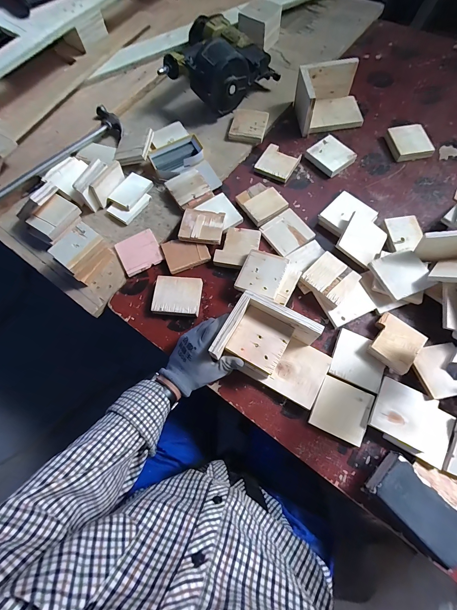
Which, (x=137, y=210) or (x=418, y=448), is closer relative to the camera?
(x=418, y=448)

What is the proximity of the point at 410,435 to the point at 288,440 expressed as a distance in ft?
0.658

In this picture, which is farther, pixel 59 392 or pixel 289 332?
pixel 59 392

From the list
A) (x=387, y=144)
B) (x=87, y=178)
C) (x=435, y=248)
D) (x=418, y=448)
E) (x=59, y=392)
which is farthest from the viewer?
(x=59, y=392)

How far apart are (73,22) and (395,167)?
88.6cm

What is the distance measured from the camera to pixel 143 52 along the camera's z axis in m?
0.787

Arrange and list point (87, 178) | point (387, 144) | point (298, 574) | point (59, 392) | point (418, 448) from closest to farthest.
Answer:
1. point (298, 574)
2. point (418, 448)
3. point (87, 178)
4. point (387, 144)
5. point (59, 392)

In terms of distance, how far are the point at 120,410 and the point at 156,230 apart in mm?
391

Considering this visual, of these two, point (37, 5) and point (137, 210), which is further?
point (37, 5)

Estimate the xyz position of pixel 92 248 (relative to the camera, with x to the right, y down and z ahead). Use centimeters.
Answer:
(-26.8, -11.1, 53.7)

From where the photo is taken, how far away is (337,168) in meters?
0.636

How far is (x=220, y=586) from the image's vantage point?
0.760 ft

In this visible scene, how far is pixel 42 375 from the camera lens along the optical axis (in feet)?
3.562

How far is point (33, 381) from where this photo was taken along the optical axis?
1069 mm

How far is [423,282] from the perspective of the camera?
0.502m

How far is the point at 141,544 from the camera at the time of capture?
0.252 meters

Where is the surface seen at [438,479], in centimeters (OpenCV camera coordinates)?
(33.6, 28.0, 41.8)

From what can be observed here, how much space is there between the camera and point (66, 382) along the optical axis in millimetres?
1111

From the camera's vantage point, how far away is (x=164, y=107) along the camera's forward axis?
755mm

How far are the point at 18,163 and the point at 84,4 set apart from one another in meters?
0.467

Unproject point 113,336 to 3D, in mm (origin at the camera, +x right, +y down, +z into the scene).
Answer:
(-507, 140, 1181)

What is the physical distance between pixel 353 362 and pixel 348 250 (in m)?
0.222

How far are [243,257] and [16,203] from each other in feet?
1.771
